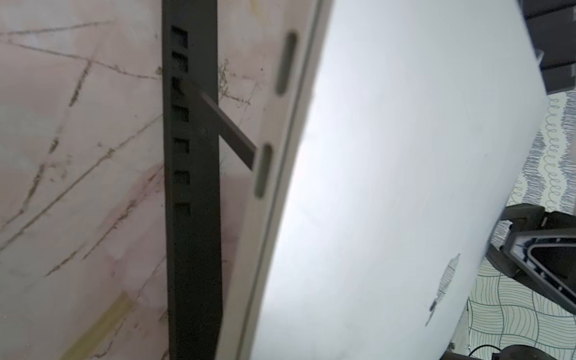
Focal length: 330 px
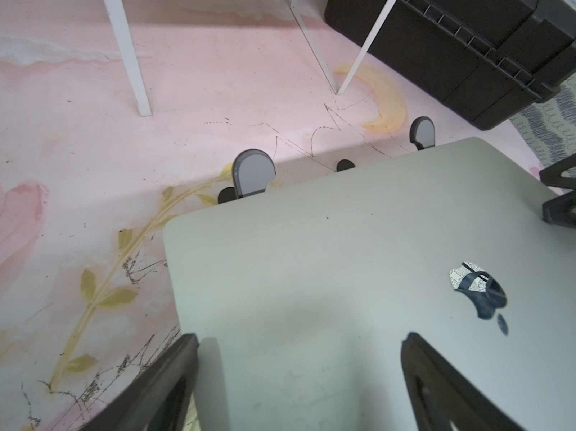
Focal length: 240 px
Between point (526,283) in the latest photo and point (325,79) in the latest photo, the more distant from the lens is point (325,79) in the latest photo.
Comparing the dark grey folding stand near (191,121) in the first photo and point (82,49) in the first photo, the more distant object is the dark grey folding stand near (191,121) in the first photo.
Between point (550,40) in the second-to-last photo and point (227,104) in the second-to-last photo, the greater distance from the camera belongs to point (550,40) in the second-to-last photo.
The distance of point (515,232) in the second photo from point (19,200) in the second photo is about 42.5 centimetres.
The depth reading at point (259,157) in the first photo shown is 5.3 centimetres.
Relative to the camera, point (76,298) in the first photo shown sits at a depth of 11.4 centimetres.
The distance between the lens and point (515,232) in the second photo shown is 17.6 centimetres.
